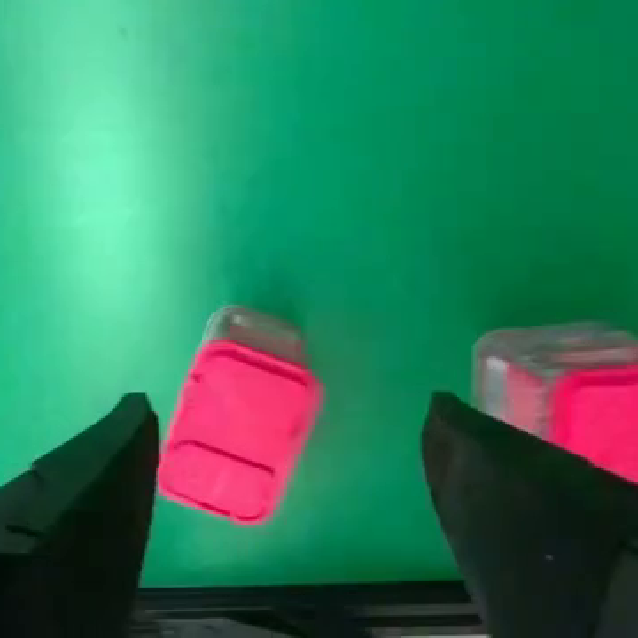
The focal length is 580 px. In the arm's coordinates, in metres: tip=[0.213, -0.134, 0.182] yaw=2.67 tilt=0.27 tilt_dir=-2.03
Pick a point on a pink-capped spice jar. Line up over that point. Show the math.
Pink-capped spice jar: at (248, 406)
Where the gripper would land: (266, 357)
Offset right in the image: about -0.006 m
Offset up in the image: about -0.017 m
Image right, in the arm's axes = (cos(yaw), sin(yaw)) = (cos(2.67), sin(2.67)) = (-0.891, 0.454)
Image up, in the arm's axes = (-sin(yaw), cos(yaw)) = (-0.454, -0.891)
Move = offset right * image right + offset up * image up = -0.006 * (-0.891, 0.454) + (-0.017) * (-0.454, -0.891) = (0.013, 0.012) m
Target = tip + move = (0.213, -0.134) + (0.013, 0.012) = (0.226, -0.122) m
Distance to move = sqrt(0.013^2 + 0.012^2) = 0.018 m
Already lined up (within 0.02 m)? 0.018 < 0.02, so yes
